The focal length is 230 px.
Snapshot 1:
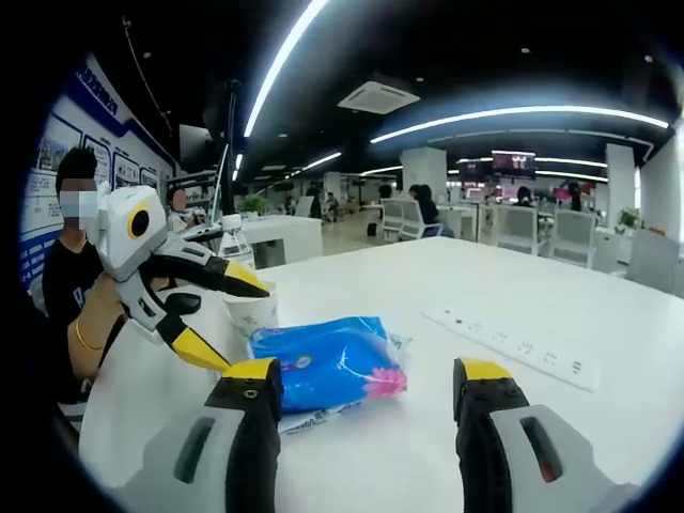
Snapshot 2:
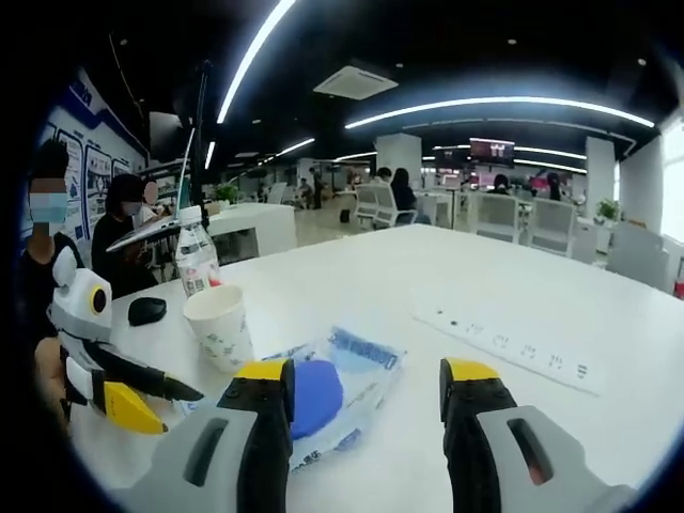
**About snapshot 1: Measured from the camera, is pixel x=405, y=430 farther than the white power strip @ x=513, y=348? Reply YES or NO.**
NO

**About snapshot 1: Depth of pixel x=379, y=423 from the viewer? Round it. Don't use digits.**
sixteen centimetres

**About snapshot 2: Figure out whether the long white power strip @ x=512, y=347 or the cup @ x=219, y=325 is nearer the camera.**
the cup

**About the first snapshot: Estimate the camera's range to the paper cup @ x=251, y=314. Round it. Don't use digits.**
twenty-four centimetres

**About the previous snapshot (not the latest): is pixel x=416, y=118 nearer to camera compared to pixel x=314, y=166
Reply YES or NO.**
YES

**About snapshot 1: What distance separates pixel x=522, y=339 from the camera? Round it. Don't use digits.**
twenty-five centimetres

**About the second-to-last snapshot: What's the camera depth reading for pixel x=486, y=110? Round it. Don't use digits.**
two hundred eighty-four centimetres

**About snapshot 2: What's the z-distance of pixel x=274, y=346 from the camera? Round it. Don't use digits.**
twenty-five centimetres

